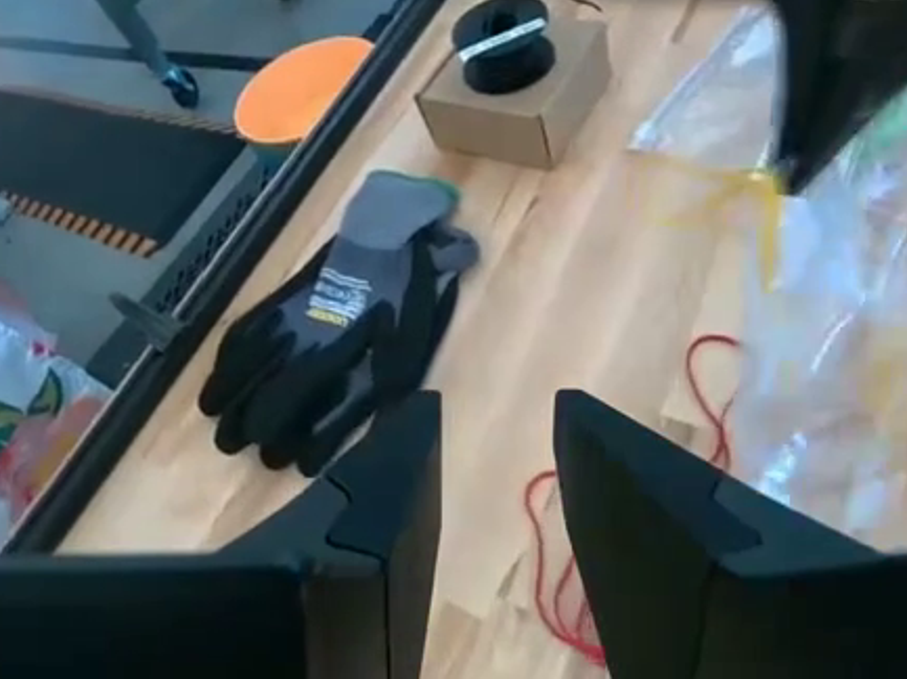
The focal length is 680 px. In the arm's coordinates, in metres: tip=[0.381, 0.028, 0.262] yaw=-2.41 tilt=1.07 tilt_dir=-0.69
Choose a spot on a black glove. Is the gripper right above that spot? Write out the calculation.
Black glove: pixel (334, 323)
Spot straight below the gripper: below the image
Offset right in the image ≈ -0.147 m
Offset up in the image ≈ 0.224 m
Image right, in the arm's axes = (cos(yaw), sin(yaw)) = (cos(-2.41), sin(-2.41)) = (-0.744, -0.668)
Image up, in the arm's axes = (-sin(yaw), cos(yaw)) = (0.668, -0.744)
Move = offset right × image right + offset up × image up = -0.147 × (-0.744, -0.668) + 0.224 × (0.668, -0.744) = (0.259, -0.068) m
Goal = tip + move = (0.381, 0.028) + (0.259, -0.068) = (0.640, -0.040) m
Length of the move = √(0.259² + (-0.068)²) = 0.268 m
Lined up (within 0.02 m)? 0.268 ≥ 0.02, so no
